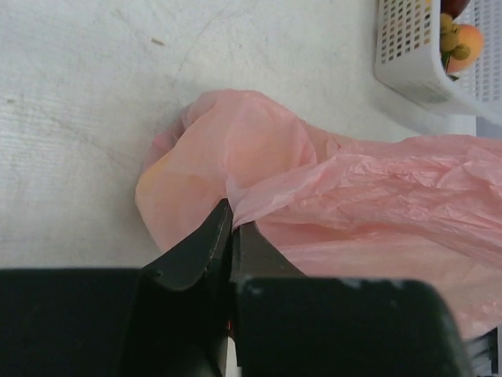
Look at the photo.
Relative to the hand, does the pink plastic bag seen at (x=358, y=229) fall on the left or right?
right
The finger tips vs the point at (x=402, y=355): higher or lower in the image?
higher
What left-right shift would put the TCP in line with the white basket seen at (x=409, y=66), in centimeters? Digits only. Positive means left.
-20.7
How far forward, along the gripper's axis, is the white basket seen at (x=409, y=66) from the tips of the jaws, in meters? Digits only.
0.297
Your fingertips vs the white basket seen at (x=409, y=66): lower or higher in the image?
lower
